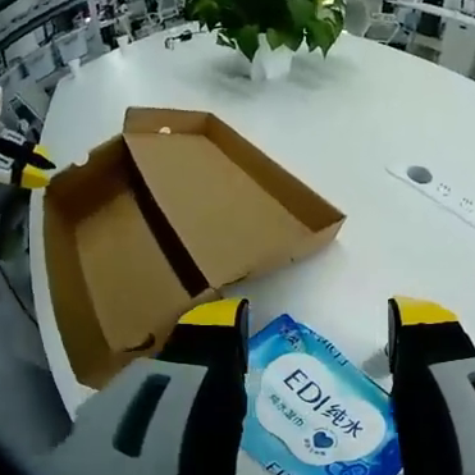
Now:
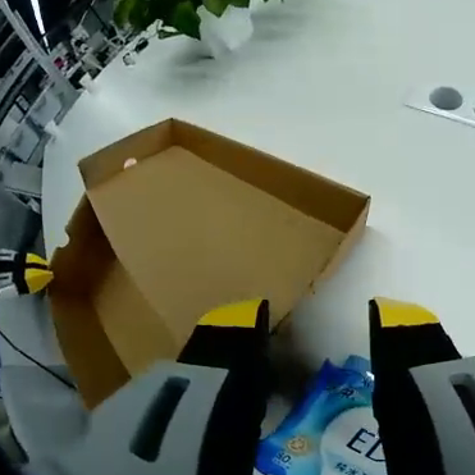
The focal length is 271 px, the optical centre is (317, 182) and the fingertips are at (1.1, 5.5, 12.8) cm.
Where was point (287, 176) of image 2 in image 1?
[287, 183]
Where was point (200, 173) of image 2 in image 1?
[220, 162]
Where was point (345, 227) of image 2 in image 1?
[315, 229]
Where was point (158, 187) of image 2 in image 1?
[186, 158]
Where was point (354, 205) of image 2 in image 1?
[331, 217]
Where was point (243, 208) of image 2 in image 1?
[250, 196]
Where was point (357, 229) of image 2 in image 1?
[326, 235]
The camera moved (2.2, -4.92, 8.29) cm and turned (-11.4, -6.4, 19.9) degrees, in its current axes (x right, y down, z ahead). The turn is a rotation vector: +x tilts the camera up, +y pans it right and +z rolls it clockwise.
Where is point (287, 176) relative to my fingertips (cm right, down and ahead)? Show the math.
Match in image 1: (287, 183)
Lens distortion: small
Corrected for the turn = (287, 183) rotated by (11.4, 6.4, -19.9) degrees = (309, 135)
Shift in y = 135 - 176 = -41 px
Pixels from centre = 135 - 182 = -47 px
Depth = (focal length * move down - pixels from centre * move ahead) / shift = (271 * (-4.92) - (-47) * 8.29) / (-41) = (-1333.32 - (-389.63)) / (-41) = -943.69 / (-41) = 23.0 cm
Right of the camera = (x - centre x) * depth / focal length = (287 - 317) * 23.0 / 271 = -2.5 cm
Down from the camera = (y - centre y) * depth / focal length = (176 - 182) * 23.0 / 271 = -0.5 cm
Offset = (right, down, depth) - fingertips = (-2.5, -0.5, 23.0) - (1.1, 5.5, 12.8) = (-3.6, -6.0, 10.2) cm
Is that point where the fingertips would close? no
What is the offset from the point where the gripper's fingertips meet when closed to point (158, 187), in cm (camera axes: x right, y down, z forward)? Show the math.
Match in image 1: (186, 158)
Lens distortion: too large to triangulate
Estimated depth ≈ 26.0 cm
Right of the camera ≈ -17.5 cm
Down from the camera ≈ 0.6 cm
Offset = (right, down, depth) - fingertips = (-17.5, 0.6, 26.0) - (1.1, 5.5, 12.8) = (-18.6, -4.9, 13.2) cm
Is that point where the fingertips would close? no
